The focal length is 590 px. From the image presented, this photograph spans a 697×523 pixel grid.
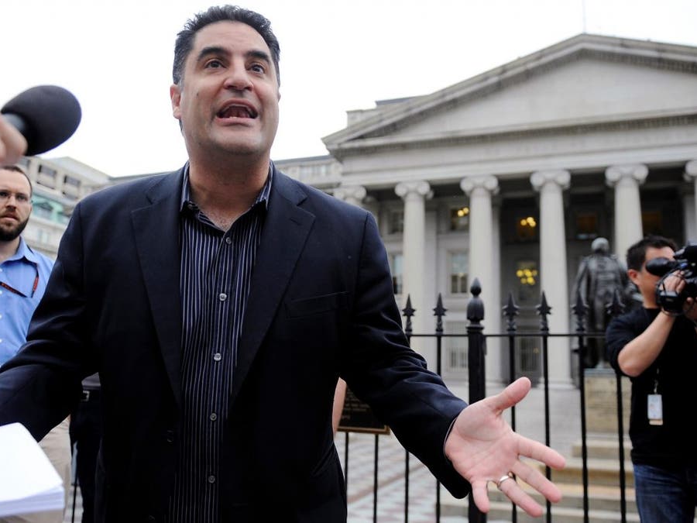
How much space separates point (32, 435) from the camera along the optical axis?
179cm

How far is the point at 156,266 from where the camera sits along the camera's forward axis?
1.95 m

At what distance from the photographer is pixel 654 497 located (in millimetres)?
3434

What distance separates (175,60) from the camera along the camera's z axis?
2.33 meters

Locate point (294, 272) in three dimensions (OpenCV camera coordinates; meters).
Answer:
(-0.18, 0.04, 1.99)

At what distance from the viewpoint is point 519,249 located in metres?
37.6

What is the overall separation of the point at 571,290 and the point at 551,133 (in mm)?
9569

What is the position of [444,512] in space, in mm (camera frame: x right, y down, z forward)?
(1277, 3354, 7862)

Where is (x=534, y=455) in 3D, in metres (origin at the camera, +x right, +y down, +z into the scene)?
(0.47, 0.49, 1.49)

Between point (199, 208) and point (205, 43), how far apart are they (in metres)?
0.60

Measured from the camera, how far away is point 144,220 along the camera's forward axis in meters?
2.07

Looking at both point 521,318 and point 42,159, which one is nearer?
point 521,318

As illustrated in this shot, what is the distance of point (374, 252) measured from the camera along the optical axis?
2.16 m

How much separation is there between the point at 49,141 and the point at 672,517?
371 cm

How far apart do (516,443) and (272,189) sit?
4.03 ft

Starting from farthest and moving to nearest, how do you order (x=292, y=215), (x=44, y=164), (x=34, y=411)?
(x=44, y=164) → (x=292, y=215) → (x=34, y=411)

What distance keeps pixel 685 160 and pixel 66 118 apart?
32937mm

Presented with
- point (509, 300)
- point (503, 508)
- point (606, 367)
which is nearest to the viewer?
point (509, 300)

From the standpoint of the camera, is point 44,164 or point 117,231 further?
point 44,164

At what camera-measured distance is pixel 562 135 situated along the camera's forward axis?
30761 mm

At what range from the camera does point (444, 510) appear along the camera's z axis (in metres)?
7.87

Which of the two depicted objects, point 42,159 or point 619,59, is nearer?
point 619,59

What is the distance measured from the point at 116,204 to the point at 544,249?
3058 centimetres
